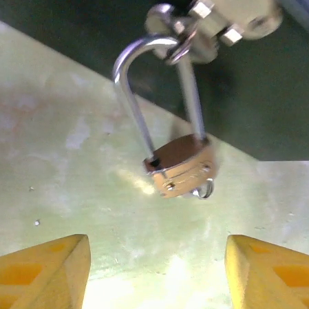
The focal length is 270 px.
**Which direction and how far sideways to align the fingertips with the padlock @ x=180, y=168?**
Right by 0.009 metres

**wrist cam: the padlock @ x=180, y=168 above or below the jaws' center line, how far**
Up by 0.012 metres

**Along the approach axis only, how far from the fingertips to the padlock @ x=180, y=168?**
0.022 metres

